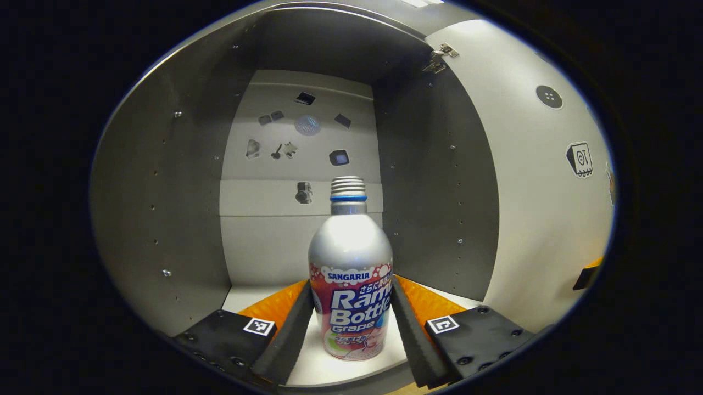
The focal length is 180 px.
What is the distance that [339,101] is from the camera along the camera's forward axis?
0.387 metres

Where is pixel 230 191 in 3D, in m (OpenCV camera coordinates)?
(-0.228, -0.019, 0.269)

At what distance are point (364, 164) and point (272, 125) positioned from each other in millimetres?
229

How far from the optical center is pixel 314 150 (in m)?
0.350

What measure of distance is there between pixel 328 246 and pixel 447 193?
0.694 ft

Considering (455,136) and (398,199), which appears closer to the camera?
(455,136)

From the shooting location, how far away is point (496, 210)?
163 millimetres

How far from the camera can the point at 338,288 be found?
0.316ft

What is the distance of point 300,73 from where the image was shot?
1.135 ft

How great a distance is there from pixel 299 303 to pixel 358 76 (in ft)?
1.847

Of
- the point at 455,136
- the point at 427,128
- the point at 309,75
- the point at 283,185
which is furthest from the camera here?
the point at 309,75

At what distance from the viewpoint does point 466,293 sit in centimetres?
18.5

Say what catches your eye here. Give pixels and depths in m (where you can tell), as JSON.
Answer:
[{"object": "cabinet door", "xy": [537, 219]}, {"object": "bottle", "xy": [350, 275], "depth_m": 0.095}, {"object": "white shelf", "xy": [241, 296], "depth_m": 0.225}]

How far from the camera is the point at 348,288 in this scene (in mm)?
95

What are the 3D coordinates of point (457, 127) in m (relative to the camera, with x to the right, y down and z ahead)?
(0.153, -0.125, 0.211)

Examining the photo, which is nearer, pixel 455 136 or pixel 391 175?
pixel 455 136

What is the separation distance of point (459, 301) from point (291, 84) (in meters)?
0.614

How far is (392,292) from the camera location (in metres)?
0.117
